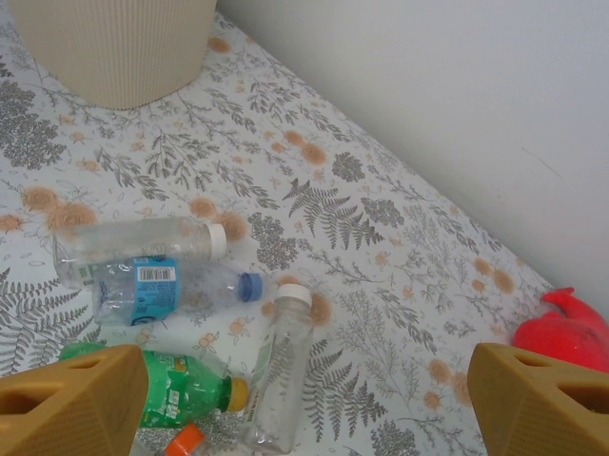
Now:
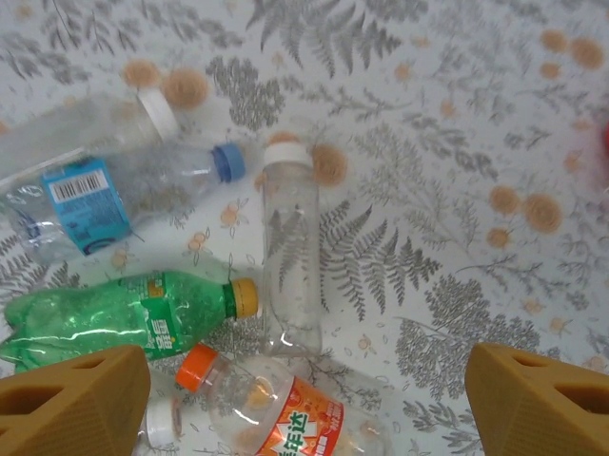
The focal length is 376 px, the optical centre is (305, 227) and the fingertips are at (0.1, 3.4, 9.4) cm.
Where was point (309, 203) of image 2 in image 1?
[298, 334]
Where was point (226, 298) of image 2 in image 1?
[223, 390]
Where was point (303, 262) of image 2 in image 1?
[282, 379]
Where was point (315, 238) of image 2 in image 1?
[300, 361]
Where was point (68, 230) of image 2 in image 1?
[136, 302]
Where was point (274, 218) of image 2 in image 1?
[274, 338]
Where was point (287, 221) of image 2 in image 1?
[279, 343]
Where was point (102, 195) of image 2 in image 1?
[169, 284]
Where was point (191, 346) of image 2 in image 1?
[187, 423]
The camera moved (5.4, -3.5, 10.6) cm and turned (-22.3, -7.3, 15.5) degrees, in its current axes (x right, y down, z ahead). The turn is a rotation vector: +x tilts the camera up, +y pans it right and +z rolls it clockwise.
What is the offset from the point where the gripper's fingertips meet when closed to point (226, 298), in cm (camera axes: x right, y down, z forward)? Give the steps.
In image 1: (223, 390)
Lens distortion: small
With the camera's turn undone = (223, 390) rotated by (22.3, 7.3, -15.5) degrees = (300, 243)
Parallax in x = 300 − 226 = 74 px
Pixels from centre = 300 − 305 = -5 px
Depth = (focal length × move right − pixels from centre × move ahead) / parallax = (376 × 5.4 − (-5) × 10.6) / 74 = (2030.4 − (-53)) / 74 = 2083.4 / 74 = 28.2 cm
Right of the camera = (x − centre x) × depth / focal length = (226 − 305) × 28.2 / 376 = -5.9 cm
Down from the camera = (y − centre y) × depth / focal length = (298 − 227) × 28.2 / 376 = 5.3 cm
Offset = (right, down, depth) − fingertips = (-5.9, 5.3, 28.2) − (0.1, 3.4, 9.4) = (-6.0, 1.9, 18.8) cm
Between the fingers? no
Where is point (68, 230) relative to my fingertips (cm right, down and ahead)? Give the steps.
In image 1: (136, 302)
Lens distortion: small
With the camera's turn undone = (136, 302) rotated by (22.3, 7.3, -15.5) degrees = (198, 189)
Parallax in x = 198 − 68 = 130 px
Pixels from centre = 198 − 305 = -107 px
Depth = (focal length × move right − pixels from centre × move ahead) / parallax = (376 × 5.4 − (-107) × 10.6) / 130 = (2030.4 − (-1134.2)) / 130 = 3164.6 / 130 = 24.3 cm
Right of the camera ≈ -15.5 cm
Down from the camera ≈ 0.2 cm
Offset = (right, down, depth) − fingertips = (-15.5, 0.2, 24.3) − (0.1, 3.4, 9.4) = (-15.6, -3.2, 14.9) cm
Between the fingers? no
